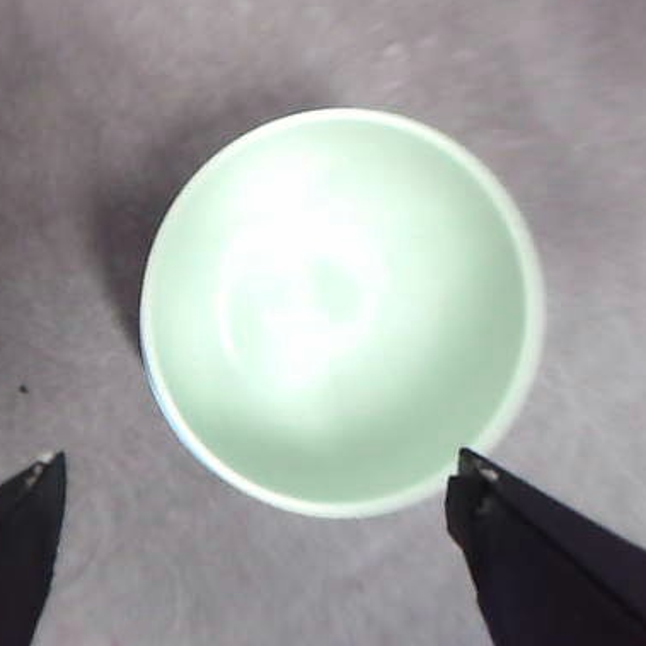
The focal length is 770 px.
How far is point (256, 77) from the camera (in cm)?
36.3
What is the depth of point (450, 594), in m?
0.350
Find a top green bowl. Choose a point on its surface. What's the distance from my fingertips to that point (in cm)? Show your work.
Where the fingertips would meet: pixel (259, 477), depth ≈ 13.3 cm
Top green bowl: pixel (341, 312), depth ≈ 34.6 cm
Forward = object depth - fingertip depth = 34.6 - 13.3 = 21.3 cm
Right of the fingertips ≈ 3.7 cm
Down from the fingertips ≈ -3.1 cm
Total distance = √(forward² + right² + down²) = √(21.3² + 3.7² + (-3.1)²) = 21.8 cm
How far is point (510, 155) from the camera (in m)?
0.388
